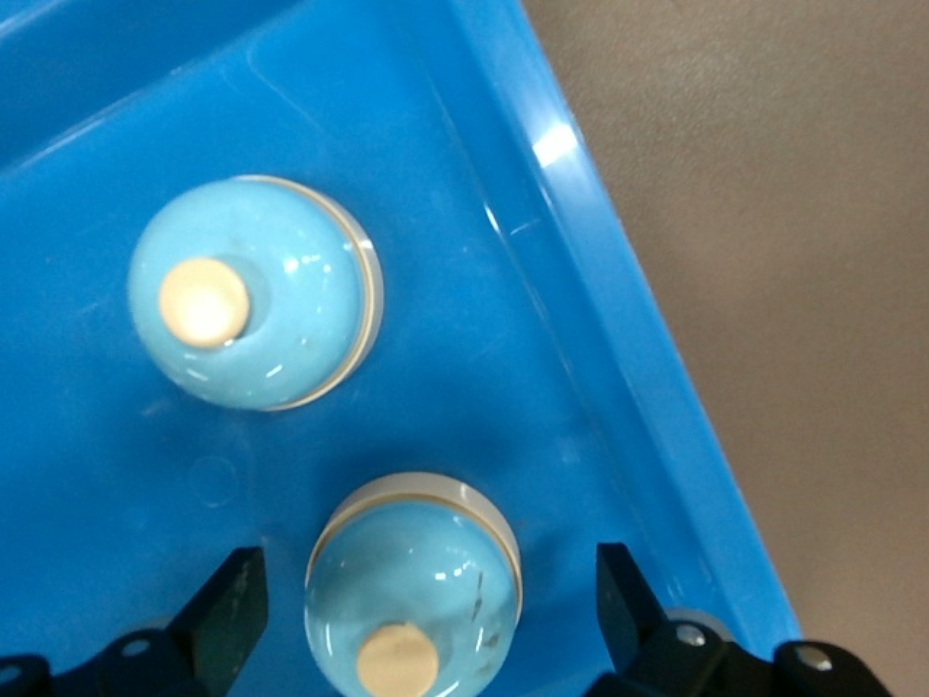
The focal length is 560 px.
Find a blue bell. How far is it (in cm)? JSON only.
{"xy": [412, 598], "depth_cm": 13.9}
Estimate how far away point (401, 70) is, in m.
0.155
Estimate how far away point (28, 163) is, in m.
0.162
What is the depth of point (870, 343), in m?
0.165
